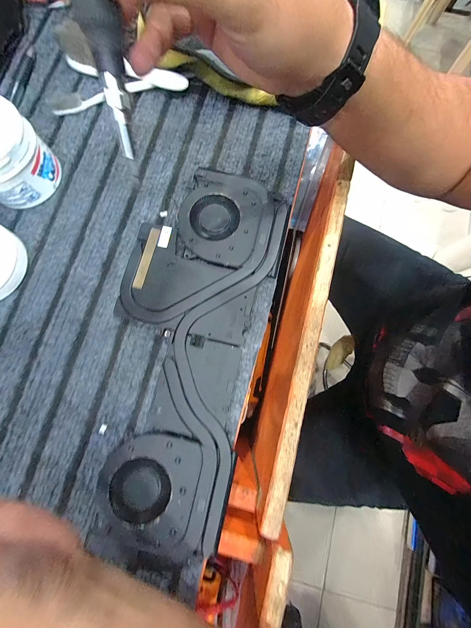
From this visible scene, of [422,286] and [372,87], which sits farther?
[422,286]

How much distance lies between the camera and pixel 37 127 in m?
0.27

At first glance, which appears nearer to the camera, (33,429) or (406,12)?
(33,429)

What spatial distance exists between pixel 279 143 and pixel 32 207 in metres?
0.27

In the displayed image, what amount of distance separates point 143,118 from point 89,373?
27.6 centimetres

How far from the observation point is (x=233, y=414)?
0.709 feet

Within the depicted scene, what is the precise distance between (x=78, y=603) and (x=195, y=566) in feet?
0.32

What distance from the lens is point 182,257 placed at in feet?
0.76

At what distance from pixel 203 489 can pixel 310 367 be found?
0.451ft

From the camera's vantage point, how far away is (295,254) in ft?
1.22

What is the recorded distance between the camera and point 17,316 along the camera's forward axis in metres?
0.23

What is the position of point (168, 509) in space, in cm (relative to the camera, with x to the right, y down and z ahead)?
(-5.4, 15.6, 19.3)

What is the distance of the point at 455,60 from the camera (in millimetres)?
1248

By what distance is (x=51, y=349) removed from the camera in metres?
0.22

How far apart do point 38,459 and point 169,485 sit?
0.388 ft

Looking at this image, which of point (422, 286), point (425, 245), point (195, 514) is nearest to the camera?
point (195, 514)

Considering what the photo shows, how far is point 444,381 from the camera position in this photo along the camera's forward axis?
0.26 meters

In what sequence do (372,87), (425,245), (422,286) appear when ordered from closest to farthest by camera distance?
(372,87) → (422,286) → (425,245)

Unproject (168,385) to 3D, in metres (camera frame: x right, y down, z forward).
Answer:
(-0.059, 0.062, 0.211)

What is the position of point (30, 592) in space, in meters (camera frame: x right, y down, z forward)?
(-0.095, 0.130, 0.113)

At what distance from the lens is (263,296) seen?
23.5 cm

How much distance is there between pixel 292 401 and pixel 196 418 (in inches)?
3.44

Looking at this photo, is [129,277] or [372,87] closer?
[372,87]
